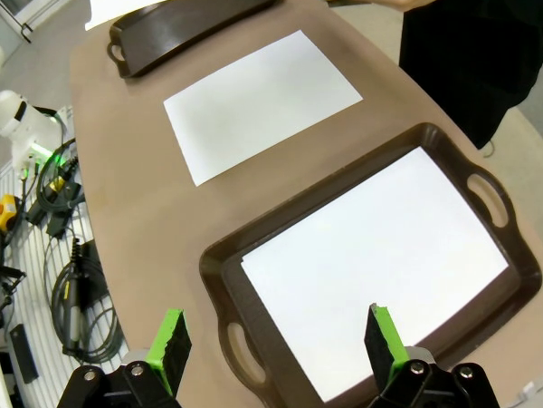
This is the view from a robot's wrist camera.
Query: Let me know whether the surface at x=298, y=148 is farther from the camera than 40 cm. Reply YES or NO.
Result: YES
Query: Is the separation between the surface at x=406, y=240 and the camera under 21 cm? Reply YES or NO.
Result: NO
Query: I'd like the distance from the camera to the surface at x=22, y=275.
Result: about 60.8 cm
